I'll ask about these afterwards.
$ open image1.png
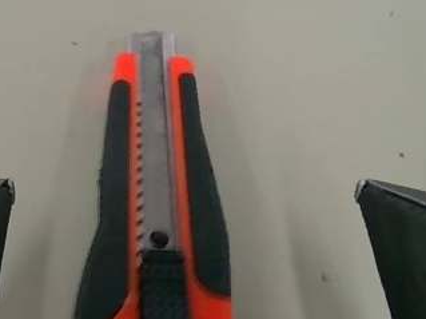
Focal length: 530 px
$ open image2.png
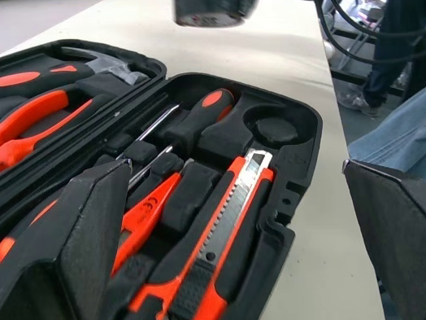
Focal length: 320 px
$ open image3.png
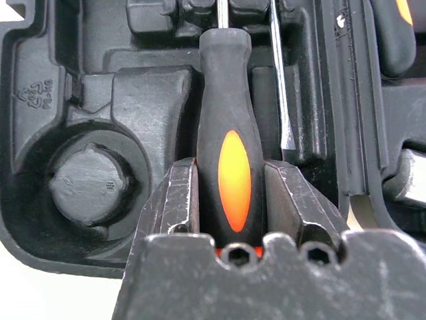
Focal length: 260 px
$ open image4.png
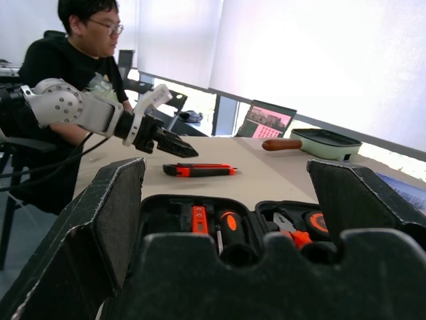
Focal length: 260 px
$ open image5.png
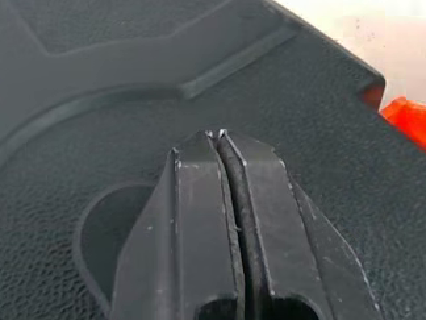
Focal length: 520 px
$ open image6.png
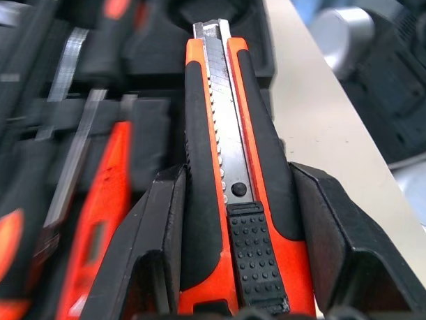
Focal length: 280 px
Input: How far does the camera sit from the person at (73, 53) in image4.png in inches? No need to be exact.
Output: 37
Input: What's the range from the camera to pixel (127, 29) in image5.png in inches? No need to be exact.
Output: 5
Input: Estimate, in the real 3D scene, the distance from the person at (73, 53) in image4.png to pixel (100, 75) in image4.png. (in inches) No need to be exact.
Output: 5
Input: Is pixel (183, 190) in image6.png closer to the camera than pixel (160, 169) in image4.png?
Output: yes
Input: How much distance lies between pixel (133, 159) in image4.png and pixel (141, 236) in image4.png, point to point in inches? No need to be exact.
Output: 8
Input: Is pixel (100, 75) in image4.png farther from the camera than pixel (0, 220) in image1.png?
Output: yes
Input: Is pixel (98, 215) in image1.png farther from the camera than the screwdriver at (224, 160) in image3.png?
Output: yes
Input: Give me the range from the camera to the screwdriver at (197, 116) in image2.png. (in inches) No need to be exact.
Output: 10
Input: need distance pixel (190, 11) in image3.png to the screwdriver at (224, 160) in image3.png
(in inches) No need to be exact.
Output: 3
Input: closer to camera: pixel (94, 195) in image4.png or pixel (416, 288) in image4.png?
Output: pixel (416, 288) in image4.png
